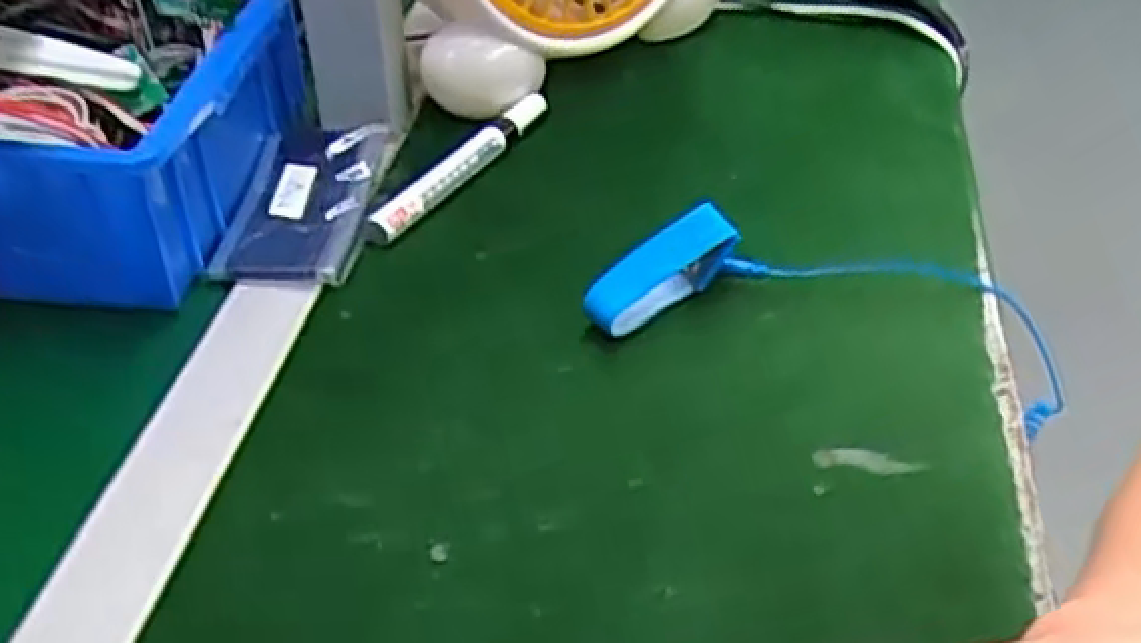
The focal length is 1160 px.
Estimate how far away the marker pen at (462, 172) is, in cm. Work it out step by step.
Edge pixels: (366, 240), (545, 97)
True span across the view ≈ 11.7 cm
Span in pixels = √((545 − 366)² + (240 − 97)²) = 229 px
Depth = focal length × true span / span in pixels = 1160 × 11.7 / 229 = 59.3 cm
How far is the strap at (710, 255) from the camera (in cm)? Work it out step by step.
Edge pixels: (587, 288), (1063, 402)
True span across the view ≈ 22.0 cm
Span in pixels = √((1063 − 587)² + (402 − 288)²) = 489 px
Depth = focal length × true span / span in pixels = 1160 × 22.0 / 489 = 52.2 cm
